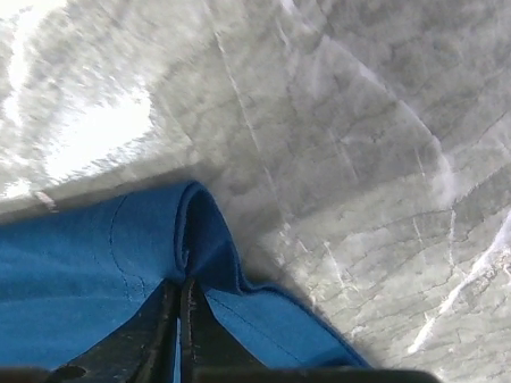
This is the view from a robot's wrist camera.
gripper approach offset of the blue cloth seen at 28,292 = 13 mm.
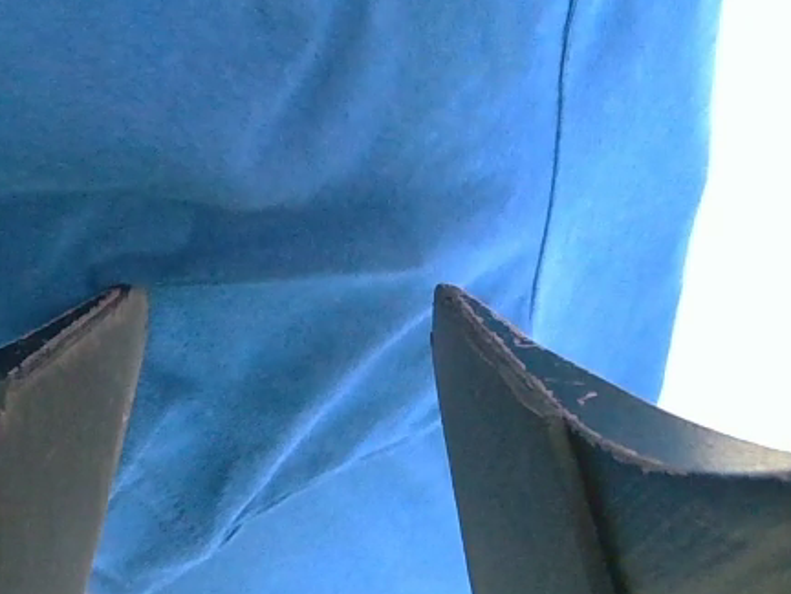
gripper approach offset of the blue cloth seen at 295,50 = 32 mm.
